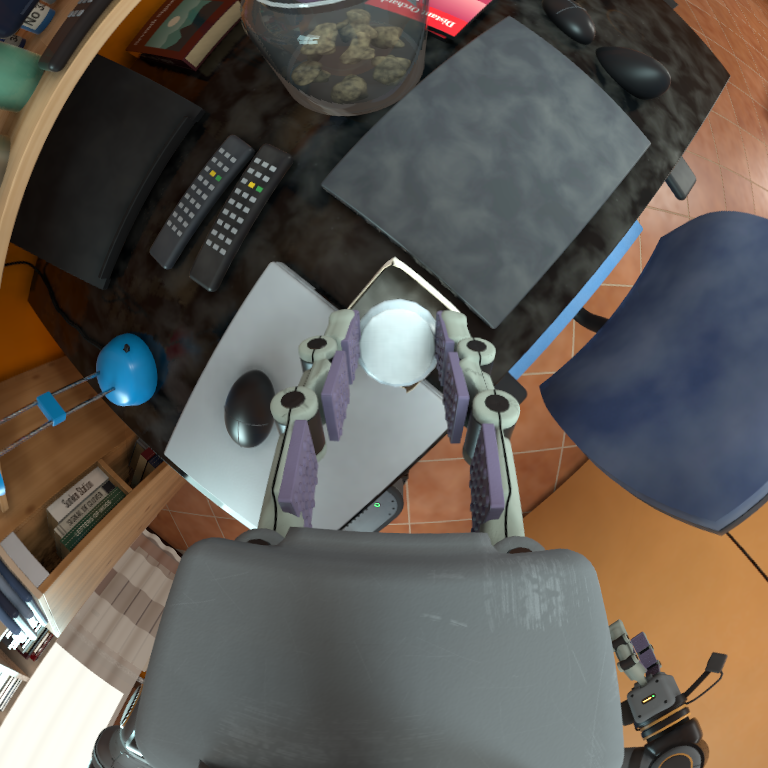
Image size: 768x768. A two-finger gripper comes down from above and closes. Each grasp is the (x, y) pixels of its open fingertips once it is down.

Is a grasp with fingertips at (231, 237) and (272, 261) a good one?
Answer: No

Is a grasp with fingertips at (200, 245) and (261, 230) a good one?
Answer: Yes

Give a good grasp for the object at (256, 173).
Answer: [[220, 207], [259, 230]]

